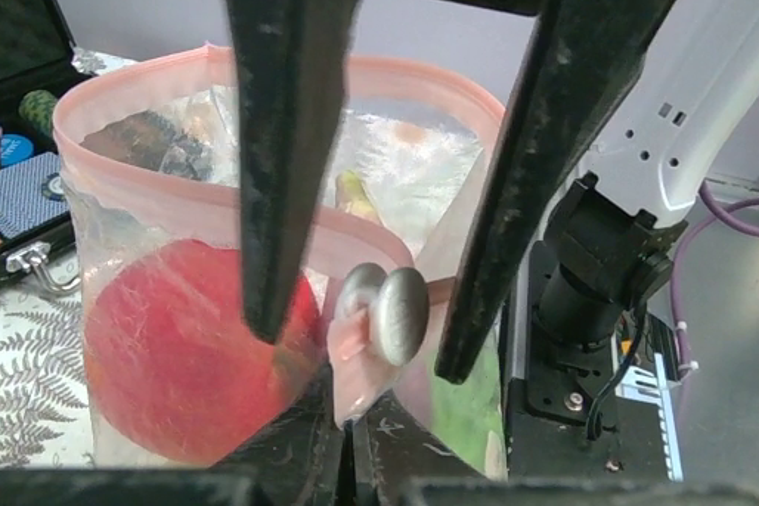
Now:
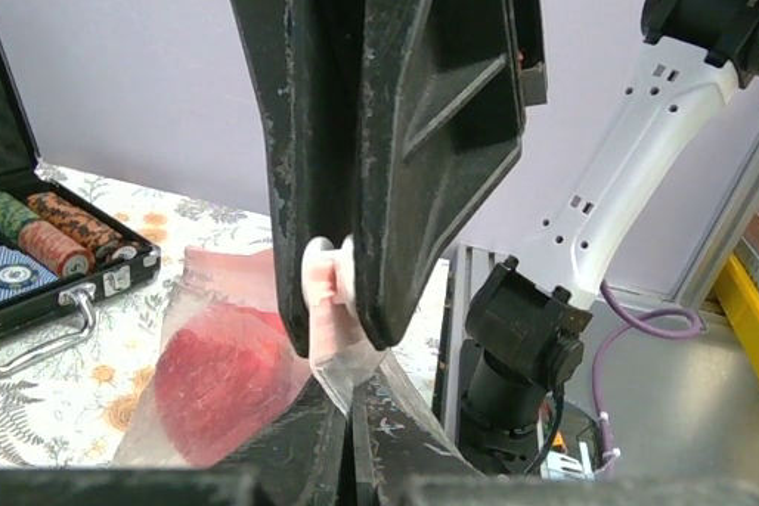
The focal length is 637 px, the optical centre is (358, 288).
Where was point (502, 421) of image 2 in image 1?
[576, 336]
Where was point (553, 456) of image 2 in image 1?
[628, 372]
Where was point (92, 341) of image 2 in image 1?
hidden
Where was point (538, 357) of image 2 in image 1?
[620, 281]
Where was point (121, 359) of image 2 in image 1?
hidden
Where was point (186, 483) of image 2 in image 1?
on the gripper
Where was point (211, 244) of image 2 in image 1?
hidden
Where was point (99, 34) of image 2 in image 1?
out of view
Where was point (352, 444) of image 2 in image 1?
on the gripper
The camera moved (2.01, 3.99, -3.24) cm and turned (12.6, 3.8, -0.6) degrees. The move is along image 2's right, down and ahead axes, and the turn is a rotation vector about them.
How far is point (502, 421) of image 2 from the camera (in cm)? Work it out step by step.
Match in image 1: (576, 336)
Lens distortion: small
Corrected for the turn = (576, 336) rotated by (-12.6, -3.8, 0.6) degrees = (536, 481)
Parallax in y = 481 - 421 = 60 px
Pixels from centre = 481 - 288 = 193 px
Depth = (focal length * move down - pixels from centre * move ahead) / parallax = (637 * 3.99 - 193 * (-3.24)) / 60 = (2541.63 - (-625.32)) / 60 = 3166.95 / 60 = 52.8 cm
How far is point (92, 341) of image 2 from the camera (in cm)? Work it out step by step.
Match in image 1: hidden, so can't triangulate
Depth ≈ 56.7 cm
